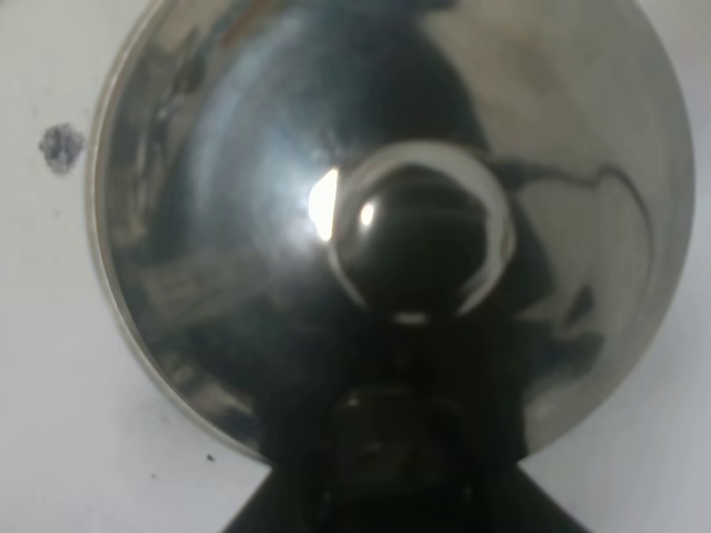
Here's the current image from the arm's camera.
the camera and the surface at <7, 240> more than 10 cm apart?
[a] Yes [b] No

a

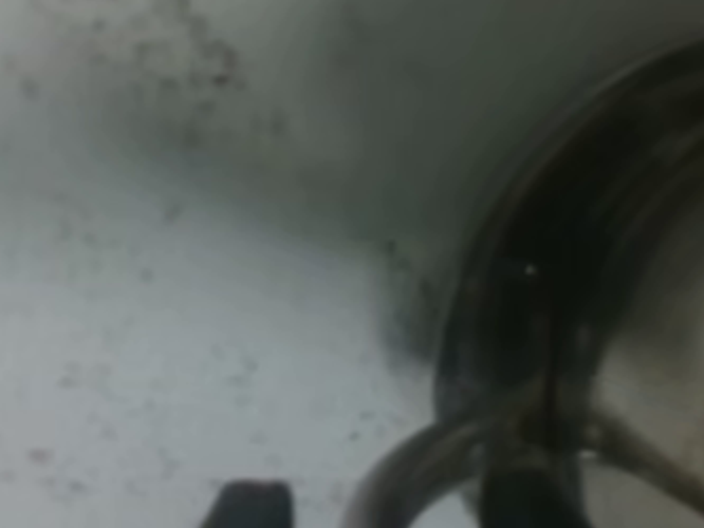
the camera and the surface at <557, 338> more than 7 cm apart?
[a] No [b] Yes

b

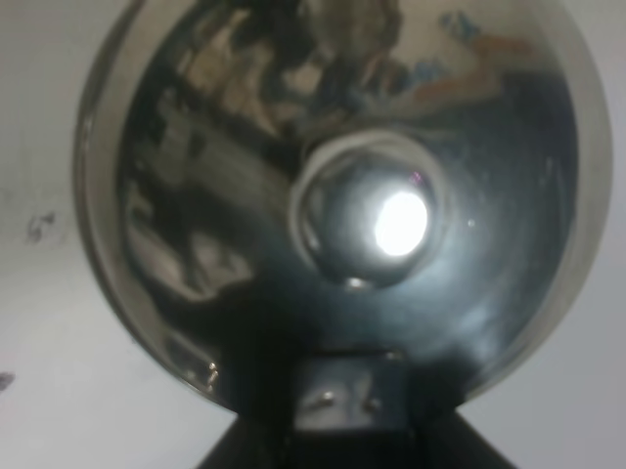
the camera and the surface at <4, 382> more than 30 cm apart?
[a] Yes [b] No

b

